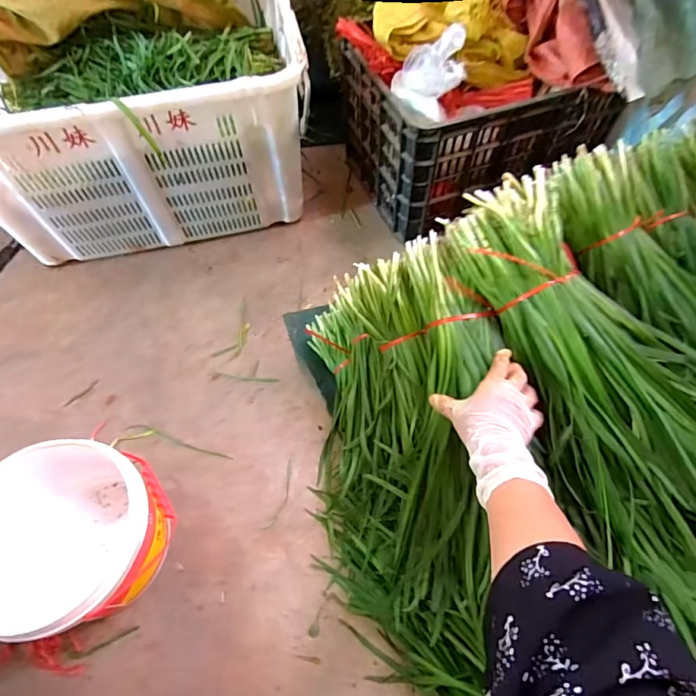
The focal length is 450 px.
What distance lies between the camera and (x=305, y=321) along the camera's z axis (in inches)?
36.22

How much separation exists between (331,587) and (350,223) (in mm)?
764

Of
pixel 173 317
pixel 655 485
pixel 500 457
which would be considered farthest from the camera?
pixel 173 317

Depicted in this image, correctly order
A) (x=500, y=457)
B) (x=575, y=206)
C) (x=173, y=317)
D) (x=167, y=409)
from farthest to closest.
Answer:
(x=173, y=317) → (x=167, y=409) → (x=575, y=206) → (x=500, y=457)

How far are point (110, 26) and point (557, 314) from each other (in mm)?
1127

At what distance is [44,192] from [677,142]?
112.0 centimetres

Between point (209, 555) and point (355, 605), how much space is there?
0.793 feet

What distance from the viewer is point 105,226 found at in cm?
96.9

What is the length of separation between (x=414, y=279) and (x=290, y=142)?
1.496 ft

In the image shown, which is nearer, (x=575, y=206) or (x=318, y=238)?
(x=575, y=206)

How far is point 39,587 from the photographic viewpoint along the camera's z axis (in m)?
0.63

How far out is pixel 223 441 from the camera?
0.82m

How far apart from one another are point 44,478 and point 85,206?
53.7 cm

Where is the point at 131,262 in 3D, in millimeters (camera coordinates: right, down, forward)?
(-505, -199, 1046)

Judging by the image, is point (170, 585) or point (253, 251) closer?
point (170, 585)

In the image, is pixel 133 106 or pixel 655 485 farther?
pixel 133 106

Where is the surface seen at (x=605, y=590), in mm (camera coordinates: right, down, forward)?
(138, 130, 242)

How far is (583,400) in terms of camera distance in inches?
19.54

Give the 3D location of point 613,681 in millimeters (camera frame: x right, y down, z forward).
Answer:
(120, 151, 203)

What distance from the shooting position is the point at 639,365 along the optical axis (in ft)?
1.65

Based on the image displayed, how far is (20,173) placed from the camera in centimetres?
80.9

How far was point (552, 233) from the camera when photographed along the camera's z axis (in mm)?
532

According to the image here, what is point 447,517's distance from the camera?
1.850ft
